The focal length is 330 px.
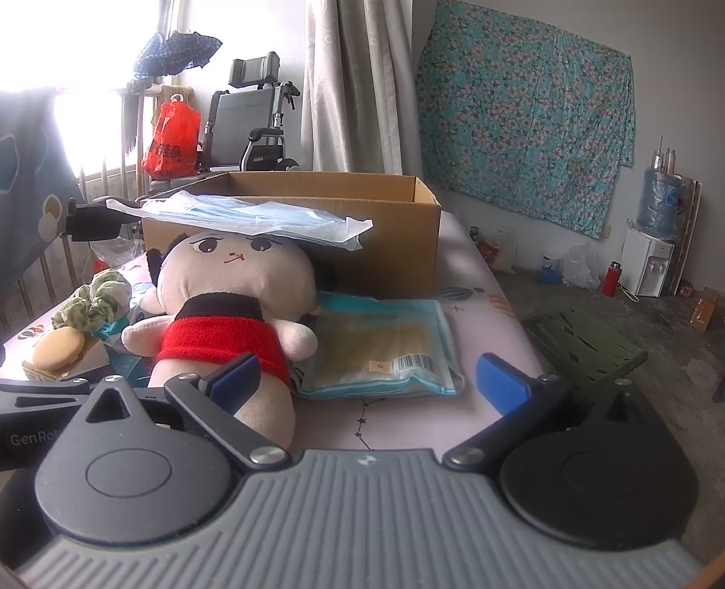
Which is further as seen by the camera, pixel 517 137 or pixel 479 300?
pixel 517 137

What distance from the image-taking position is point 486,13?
131.9 cm

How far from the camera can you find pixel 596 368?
0.594m

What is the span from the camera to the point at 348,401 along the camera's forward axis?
26.6 cm

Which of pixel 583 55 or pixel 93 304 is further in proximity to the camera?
pixel 583 55

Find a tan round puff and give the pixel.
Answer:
[59,347]

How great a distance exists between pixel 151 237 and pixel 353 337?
0.304 metres

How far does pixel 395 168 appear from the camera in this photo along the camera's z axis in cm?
116.3

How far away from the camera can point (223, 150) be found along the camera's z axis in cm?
153.5

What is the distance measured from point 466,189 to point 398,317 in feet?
5.064

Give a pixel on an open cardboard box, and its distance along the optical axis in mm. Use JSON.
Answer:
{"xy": [400, 245], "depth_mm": 396}

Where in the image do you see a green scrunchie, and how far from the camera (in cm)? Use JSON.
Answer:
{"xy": [93, 301], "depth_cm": 21.8}

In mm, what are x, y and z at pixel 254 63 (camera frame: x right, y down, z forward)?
(-624, -1154, 1482)

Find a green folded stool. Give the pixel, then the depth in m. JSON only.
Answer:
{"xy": [580, 345], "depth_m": 0.678}

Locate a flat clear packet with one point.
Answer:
(385, 345)

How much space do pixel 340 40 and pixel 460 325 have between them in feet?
3.596

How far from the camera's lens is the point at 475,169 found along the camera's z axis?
5.497ft

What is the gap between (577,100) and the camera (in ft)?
4.627

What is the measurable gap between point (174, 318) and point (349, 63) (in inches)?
44.68

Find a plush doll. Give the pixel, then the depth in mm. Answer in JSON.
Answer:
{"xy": [236, 308], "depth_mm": 239}

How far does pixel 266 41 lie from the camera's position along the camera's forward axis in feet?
5.062

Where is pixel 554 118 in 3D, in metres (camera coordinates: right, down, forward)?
(1.003, -0.859, 1.486)
